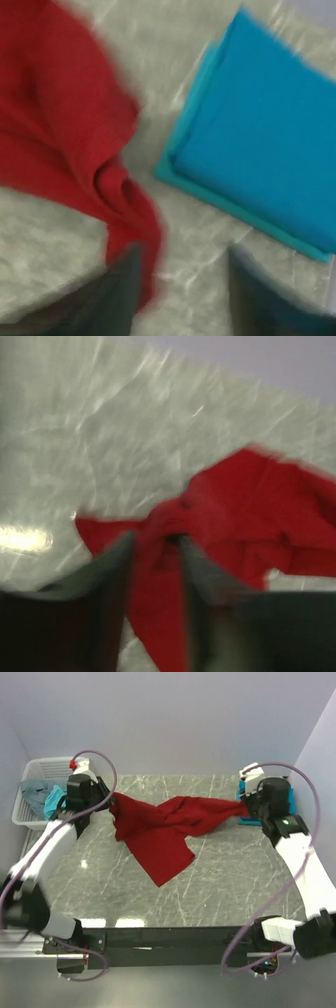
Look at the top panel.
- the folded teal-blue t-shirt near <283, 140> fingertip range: 12.2 inches.
